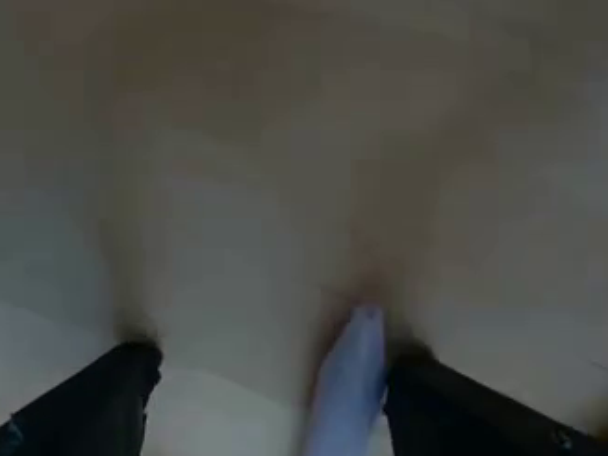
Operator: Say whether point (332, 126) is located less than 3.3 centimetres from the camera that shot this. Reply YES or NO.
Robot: NO
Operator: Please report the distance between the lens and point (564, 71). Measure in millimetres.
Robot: It's 75 millimetres away.
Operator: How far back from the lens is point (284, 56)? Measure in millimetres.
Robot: Roughly 70 millimetres from the viewpoint.
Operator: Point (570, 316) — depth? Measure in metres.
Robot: The camera is 0.100 metres from point (570, 316).
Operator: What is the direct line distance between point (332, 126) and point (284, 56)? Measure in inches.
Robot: That's roughly 0.4 inches.
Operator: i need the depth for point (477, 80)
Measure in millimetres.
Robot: Depth: 75 millimetres.
